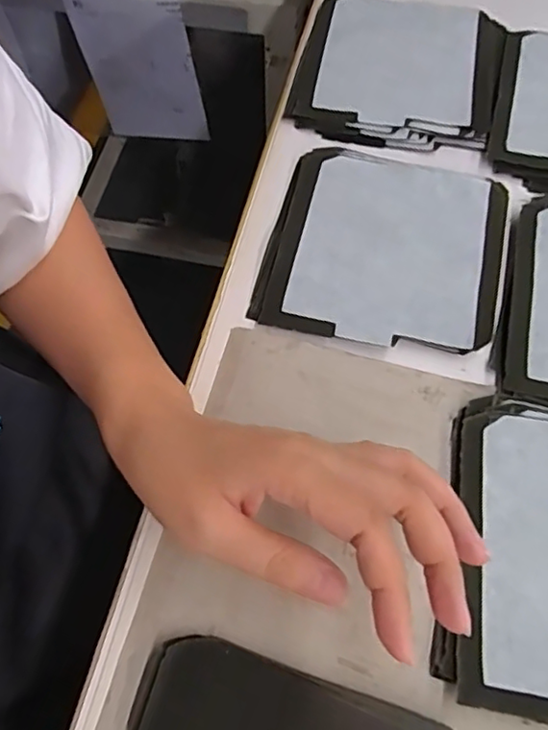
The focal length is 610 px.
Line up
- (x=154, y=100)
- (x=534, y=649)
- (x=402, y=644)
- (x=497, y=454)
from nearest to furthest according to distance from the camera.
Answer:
(x=402, y=644) < (x=534, y=649) < (x=497, y=454) < (x=154, y=100)

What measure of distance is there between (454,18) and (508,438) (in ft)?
1.063

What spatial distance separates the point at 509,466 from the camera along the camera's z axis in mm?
309

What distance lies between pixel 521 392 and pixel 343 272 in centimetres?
11.7

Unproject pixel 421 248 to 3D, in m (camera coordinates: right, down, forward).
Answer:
(0.088, -0.070, 0.369)

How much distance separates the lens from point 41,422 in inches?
13.62

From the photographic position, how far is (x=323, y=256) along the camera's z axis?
1.191 feet

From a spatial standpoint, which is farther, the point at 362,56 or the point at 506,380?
the point at 362,56

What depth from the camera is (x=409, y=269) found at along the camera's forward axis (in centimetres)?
36.1

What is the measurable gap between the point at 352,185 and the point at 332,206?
23 mm

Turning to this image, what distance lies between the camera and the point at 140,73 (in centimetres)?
76.2

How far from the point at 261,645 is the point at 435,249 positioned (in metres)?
0.240

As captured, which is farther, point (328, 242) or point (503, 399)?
point (328, 242)

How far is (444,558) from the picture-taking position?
0.785 feet

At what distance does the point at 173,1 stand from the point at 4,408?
55.6 cm

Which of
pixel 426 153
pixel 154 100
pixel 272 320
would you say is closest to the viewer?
pixel 272 320

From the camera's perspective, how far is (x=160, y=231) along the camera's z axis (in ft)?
3.615

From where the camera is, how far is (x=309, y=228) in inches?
14.63

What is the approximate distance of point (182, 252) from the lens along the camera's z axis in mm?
1090

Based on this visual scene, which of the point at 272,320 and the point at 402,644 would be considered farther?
the point at 272,320

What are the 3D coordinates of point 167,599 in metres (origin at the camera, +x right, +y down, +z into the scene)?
(-0.051, 0.112, 0.290)

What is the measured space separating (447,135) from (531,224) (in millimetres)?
84

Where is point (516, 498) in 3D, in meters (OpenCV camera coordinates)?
(0.117, 0.065, 0.303)
